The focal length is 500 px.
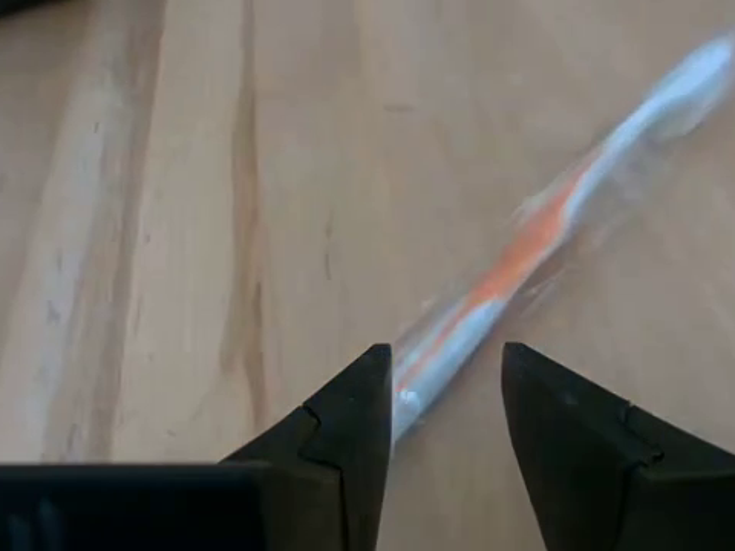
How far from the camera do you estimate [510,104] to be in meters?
0.168

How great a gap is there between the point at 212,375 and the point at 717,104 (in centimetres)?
17.5

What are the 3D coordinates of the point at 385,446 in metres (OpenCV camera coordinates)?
(0.003, 0.030, 0.088)

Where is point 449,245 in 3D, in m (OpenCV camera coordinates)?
(0.025, -0.009, 0.148)

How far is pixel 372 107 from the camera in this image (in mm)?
186

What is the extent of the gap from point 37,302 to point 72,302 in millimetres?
16

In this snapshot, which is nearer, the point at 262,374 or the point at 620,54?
the point at 262,374

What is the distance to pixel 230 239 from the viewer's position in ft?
0.566

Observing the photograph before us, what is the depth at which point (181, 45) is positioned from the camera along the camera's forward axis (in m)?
0.243

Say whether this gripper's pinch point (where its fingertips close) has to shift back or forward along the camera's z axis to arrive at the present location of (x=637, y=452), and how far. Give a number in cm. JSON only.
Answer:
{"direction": "back", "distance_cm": 5.0}

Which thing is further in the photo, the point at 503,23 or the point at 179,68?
the point at 179,68

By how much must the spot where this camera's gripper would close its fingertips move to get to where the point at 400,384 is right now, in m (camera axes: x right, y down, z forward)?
(-0.009, 0.009, 0.018)

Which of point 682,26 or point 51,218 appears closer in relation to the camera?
point 682,26

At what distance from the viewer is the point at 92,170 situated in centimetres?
21.3

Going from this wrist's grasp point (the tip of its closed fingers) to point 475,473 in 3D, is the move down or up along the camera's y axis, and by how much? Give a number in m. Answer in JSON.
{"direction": "down", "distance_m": 0.028}

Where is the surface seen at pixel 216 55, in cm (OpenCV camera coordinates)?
(-6.9, -10.1, 23.1)

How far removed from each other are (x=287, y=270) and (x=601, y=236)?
95 mm

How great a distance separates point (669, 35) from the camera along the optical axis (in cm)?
16.5

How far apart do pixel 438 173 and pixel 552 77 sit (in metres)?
0.055

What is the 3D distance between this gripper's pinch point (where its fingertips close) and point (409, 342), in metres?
0.027

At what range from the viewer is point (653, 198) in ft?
0.448

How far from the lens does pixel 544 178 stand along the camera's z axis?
5.90 inches

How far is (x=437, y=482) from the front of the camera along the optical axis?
116mm

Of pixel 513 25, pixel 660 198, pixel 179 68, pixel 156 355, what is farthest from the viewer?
pixel 179 68

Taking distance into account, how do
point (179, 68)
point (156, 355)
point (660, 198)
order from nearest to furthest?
1. point (660, 198)
2. point (156, 355)
3. point (179, 68)

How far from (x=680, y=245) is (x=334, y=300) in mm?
98

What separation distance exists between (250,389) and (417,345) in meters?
0.050
